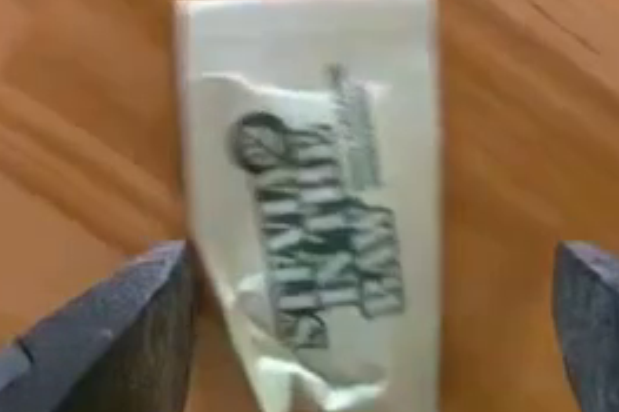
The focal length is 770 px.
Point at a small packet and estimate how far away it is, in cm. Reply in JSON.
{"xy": [307, 67], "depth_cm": 10.6}
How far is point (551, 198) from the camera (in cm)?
11.2
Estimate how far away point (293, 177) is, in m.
0.108
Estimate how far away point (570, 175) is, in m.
0.112
